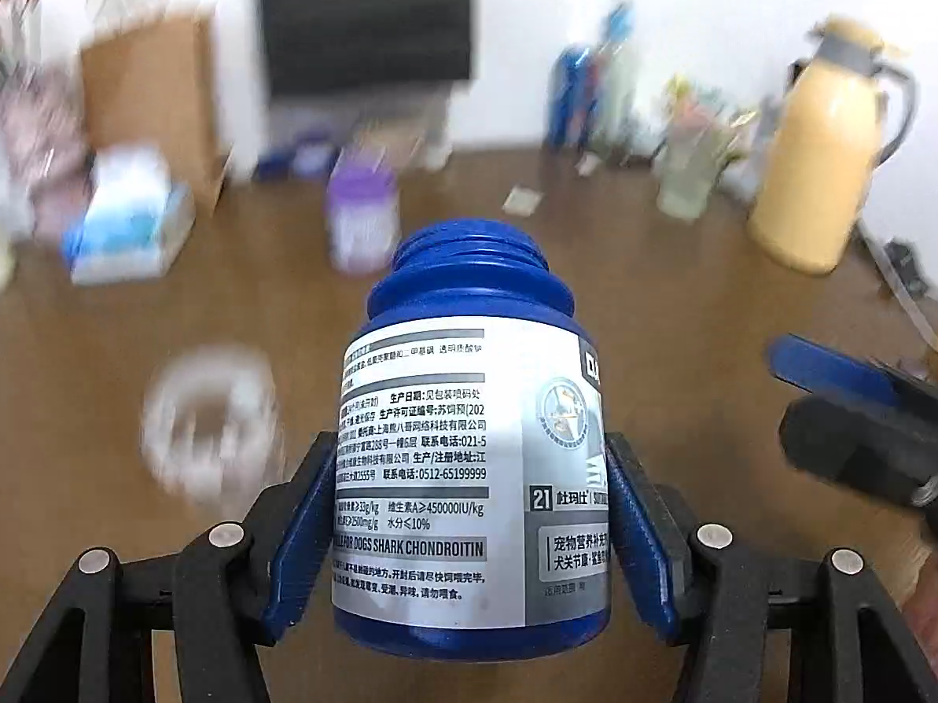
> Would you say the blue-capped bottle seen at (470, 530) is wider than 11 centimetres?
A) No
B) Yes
A
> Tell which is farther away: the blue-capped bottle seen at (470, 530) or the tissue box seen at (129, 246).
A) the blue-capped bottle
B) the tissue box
B
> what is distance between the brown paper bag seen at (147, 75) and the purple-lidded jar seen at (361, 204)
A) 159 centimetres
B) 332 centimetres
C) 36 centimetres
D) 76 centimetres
C
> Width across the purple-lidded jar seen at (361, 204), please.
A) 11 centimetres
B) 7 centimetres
B
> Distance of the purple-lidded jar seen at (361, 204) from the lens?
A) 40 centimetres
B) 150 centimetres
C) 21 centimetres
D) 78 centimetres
A
